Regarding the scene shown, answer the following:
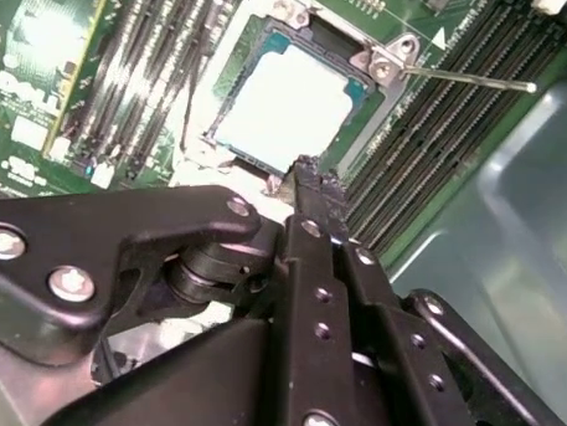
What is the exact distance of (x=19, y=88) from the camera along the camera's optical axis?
207mm

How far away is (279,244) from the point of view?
0.381ft

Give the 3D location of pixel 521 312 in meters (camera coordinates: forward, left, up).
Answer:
(0.175, -0.084, -0.035)

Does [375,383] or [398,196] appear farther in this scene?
[398,196]

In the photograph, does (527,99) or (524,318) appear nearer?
(524,318)

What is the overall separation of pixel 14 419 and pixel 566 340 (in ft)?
0.51

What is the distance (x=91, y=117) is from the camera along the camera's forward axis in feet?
0.69

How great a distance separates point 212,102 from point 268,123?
1.00 inches

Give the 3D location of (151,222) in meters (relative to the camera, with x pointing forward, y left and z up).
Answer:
(0.093, 0.025, -0.002)

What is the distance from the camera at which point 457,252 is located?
22.1cm

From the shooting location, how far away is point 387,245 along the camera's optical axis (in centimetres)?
25.0

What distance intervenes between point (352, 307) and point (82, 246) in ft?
0.20

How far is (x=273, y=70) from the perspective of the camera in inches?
7.79

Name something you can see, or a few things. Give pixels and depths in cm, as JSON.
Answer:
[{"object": "bare rod", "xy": [482, 80], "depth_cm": 15.7}]

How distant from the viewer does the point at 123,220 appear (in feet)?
0.29

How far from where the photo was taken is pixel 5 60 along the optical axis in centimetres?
20.1

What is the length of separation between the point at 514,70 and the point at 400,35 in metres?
0.05

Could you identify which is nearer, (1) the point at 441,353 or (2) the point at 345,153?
(1) the point at 441,353
